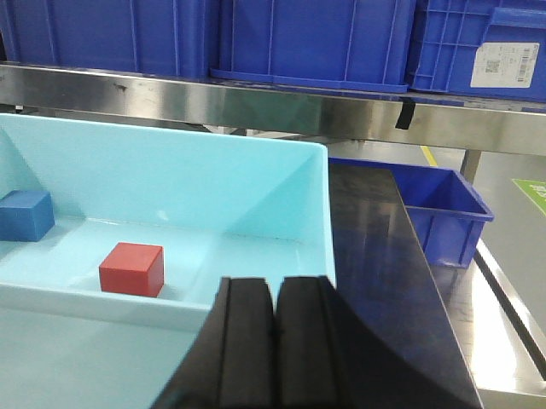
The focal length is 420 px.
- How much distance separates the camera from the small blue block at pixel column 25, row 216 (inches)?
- approximately 14.5 in
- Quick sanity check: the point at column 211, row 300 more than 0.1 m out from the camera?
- yes
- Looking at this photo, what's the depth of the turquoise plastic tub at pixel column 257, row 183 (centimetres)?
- approximately 39.4 cm
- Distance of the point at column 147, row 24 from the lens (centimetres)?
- approximately 64.1 cm
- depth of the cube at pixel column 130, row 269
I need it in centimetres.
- approximately 29.3 cm
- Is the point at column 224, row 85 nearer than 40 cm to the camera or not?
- no
